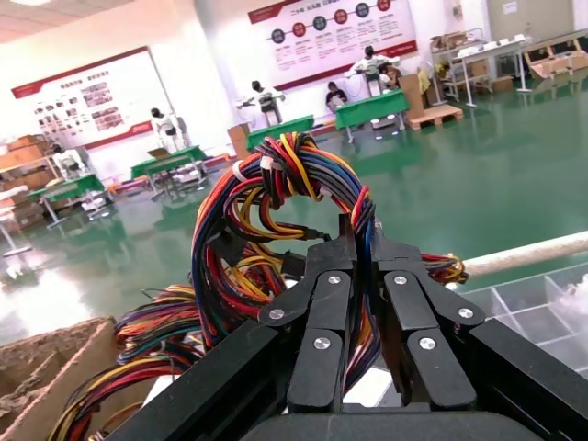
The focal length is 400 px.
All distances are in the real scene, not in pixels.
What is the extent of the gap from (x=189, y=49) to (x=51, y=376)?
621.9 centimetres

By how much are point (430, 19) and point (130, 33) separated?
14.950 ft

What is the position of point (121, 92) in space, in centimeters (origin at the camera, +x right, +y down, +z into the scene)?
(-247.6, -185.9, 608.2)

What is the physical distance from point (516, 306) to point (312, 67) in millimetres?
6318

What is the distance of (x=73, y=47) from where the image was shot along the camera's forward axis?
590.2 centimetres

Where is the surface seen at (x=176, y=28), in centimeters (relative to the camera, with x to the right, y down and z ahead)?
(-164.9, -274.2, 590.1)

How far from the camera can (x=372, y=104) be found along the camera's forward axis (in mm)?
5470

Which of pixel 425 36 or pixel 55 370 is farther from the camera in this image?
pixel 425 36

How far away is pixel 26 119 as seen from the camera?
20.120 feet

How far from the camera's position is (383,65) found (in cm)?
601.3

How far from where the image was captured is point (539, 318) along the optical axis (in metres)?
0.477

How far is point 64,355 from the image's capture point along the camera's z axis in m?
0.518

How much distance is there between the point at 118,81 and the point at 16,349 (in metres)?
6.296

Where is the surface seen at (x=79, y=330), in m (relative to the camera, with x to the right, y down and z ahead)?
(-0.261, 0.135, 0.515)

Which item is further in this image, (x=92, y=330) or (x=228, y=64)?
(x=228, y=64)

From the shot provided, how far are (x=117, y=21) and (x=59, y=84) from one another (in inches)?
48.15

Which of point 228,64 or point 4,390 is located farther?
point 228,64

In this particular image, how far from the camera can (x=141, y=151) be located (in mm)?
6346

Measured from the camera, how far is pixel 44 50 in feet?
19.399

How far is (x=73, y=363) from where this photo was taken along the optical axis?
42.6 cm

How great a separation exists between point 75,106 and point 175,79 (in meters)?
1.471
